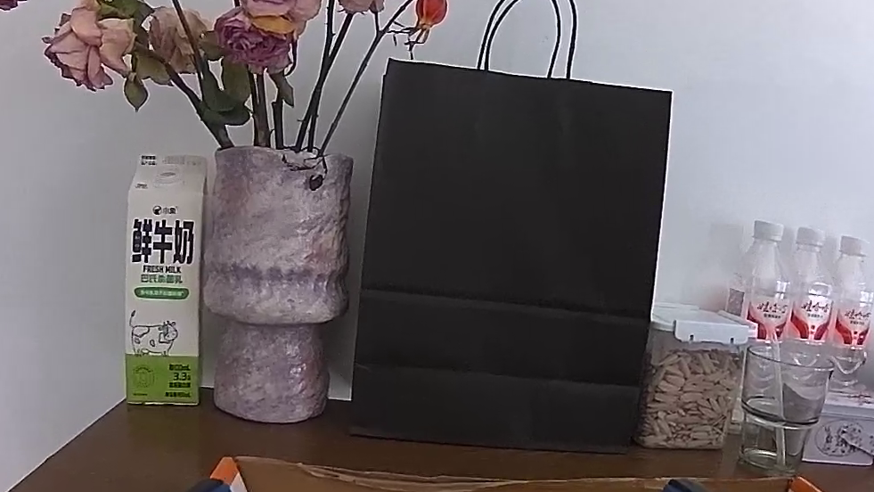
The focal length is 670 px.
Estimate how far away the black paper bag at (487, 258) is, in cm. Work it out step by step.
Real span ~ 25.0 cm
Endpoints: (362, 246), (654, 276)
Span in pixels = sqrt((654 - 362)**2 + (276 - 246)**2) = 294 px
Depth = focal length * real span / span in pixels = 670 * 25.0 / 294 = 57.0 cm
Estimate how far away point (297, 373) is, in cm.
58.0
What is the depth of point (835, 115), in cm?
64.4
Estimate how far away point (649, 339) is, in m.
0.58
